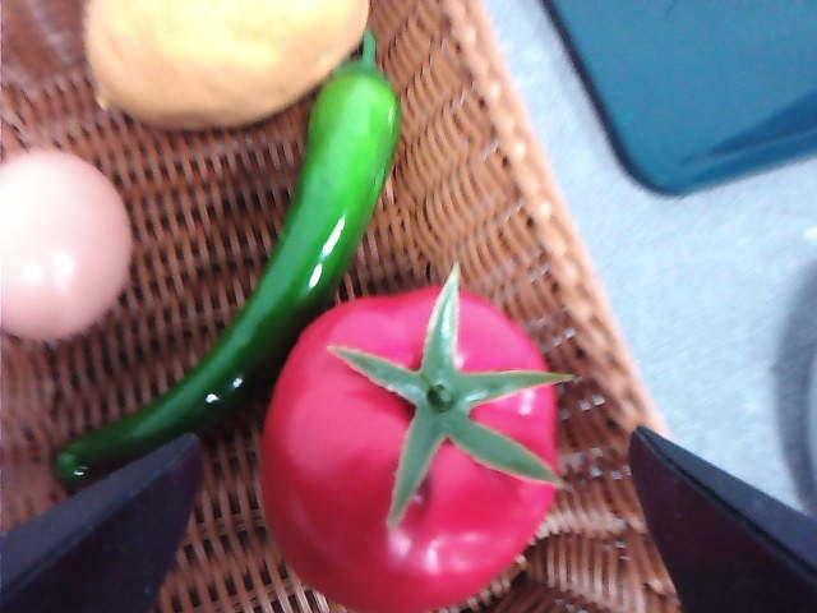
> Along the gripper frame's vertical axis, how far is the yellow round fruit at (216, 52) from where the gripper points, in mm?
up: 81 millimeters
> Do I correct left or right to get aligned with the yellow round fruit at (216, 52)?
left
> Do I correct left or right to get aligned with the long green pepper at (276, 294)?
left
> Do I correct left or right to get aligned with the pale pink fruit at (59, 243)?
left
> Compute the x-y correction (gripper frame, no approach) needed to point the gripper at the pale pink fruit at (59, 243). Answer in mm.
left: 103 millimeters / up: 30 millimeters
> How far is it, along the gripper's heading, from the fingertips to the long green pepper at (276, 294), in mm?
approximately 63 millimeters
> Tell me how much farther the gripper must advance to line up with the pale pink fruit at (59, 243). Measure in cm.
approximately 5.6 centimeters
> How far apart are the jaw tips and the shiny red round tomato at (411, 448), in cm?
approximately 0.4 centimeters
